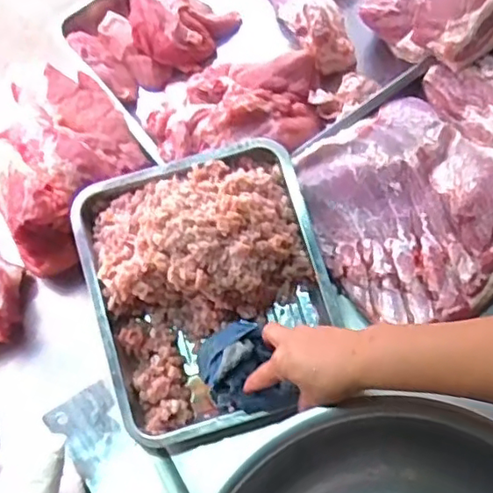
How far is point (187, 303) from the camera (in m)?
0.610
